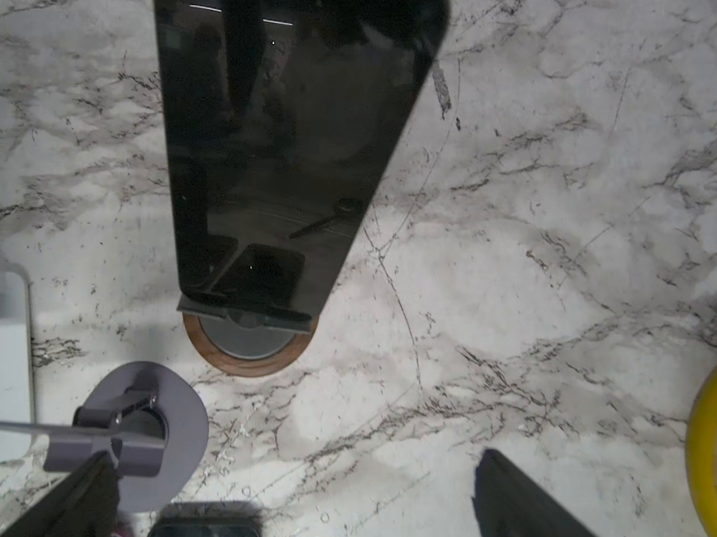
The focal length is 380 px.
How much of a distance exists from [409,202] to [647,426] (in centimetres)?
22.4

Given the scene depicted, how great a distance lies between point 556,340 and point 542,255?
2.28 inches

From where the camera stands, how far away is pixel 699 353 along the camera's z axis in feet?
1.06

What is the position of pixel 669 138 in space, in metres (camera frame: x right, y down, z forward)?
(0.241, -0.096, 0.344)

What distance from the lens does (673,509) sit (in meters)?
0.30

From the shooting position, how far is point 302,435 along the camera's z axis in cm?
25.1

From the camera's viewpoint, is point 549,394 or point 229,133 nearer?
point 229,133

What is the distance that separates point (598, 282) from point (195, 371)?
0.984 feet

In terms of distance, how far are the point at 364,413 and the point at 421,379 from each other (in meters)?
0.05

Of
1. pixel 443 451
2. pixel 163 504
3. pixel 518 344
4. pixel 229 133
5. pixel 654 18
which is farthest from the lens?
pixel 654 18

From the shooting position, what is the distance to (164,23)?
0.09 meters

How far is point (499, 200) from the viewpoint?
305mm

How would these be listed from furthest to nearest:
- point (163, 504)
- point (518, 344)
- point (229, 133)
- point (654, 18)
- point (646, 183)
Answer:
point (654, 18)
point (646, 183)
point (518, 344)
point (163, 504)
point (229, 133)

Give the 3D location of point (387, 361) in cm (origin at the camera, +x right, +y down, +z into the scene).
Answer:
(1.7, 6.0, 27.0)

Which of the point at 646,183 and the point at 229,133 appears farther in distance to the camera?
the point at 646,183

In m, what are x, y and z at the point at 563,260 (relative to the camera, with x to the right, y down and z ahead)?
(0.148, -0.005, 0.310)

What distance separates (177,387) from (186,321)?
42 millimetres

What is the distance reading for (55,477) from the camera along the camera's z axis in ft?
0.69

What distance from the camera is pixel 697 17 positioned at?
367 mm

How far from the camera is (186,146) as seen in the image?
11.4 centimetres

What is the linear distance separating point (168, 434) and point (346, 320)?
0.14 m

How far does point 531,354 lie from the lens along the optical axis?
0.966 feet

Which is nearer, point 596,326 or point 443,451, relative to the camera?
point 443,451
